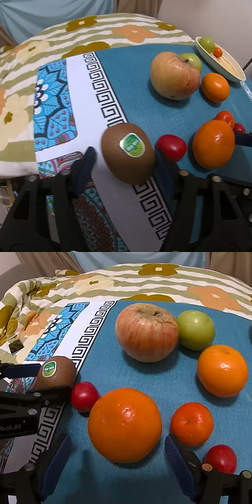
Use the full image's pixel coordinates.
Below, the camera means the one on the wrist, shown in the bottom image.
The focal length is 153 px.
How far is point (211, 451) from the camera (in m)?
0.105
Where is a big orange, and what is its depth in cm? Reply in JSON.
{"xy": [124, 424], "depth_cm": 9.9}
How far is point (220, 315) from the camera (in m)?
0.203
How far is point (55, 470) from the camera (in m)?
0.073
